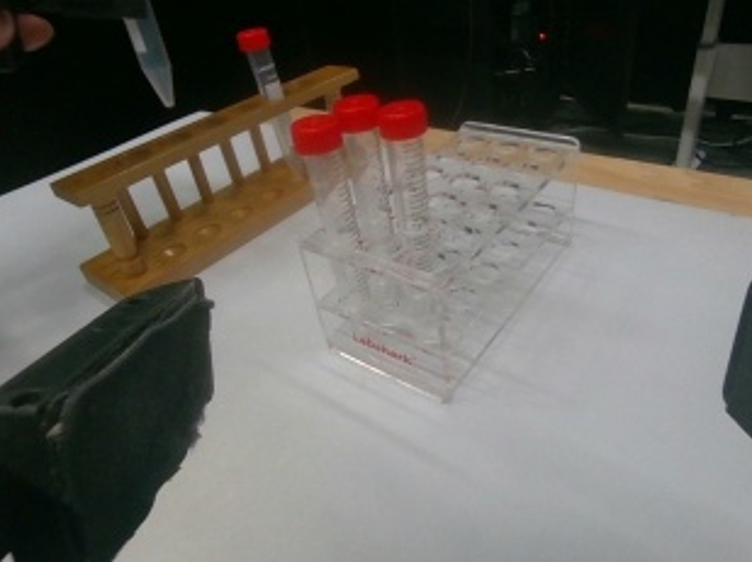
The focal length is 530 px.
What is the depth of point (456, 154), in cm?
31.8
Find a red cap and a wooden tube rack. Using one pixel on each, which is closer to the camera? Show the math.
Red cap: pixel (400, 115), depth ~ 22.0 cm
Wooden tube rack: pixel (161, 251), depth ~ 36.9 cm
Comparison: 22.0 < 36.9
Closer to the camera: red cap
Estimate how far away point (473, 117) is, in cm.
166.2
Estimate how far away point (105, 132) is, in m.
1.190
